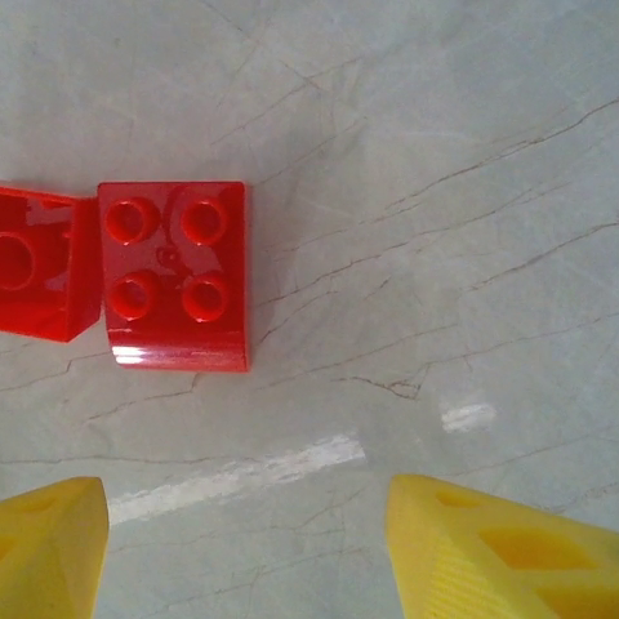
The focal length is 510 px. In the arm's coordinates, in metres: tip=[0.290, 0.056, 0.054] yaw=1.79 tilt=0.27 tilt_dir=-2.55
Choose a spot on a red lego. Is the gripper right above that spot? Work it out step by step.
Red lego: pixel (174, 254)
Spot straight below the gripper: (259, 409)
Offset right in the image ≈ -0.016 m
Offset up in the image ≈ 0.044 m
Image right, in the arm's axes = (cos(yaw), sin(yaw)) = (cos(1.79), sin(1.79)) = (-0.217, 0.976)
Image up, in the arm's axes = (-sin(yaw), cos(yaw)) = (-0.976, -0.217)
Move = offset right * image right + offset up * image up = -0.016 * (-0.217, 0.976) + 0.044 * (-0.976, -0.217) = (-0.039, -0.025) m
Target = tip + move = (0.290, 0.056) + (-0.039, -0.025) = (0.251, 0.031) m
Length of the move = sqrt((-0.039)^2 + (-0.025)^2) = 0.046 m
Lined up (within 0.02 m)? 0.046 >= 0.02, so no
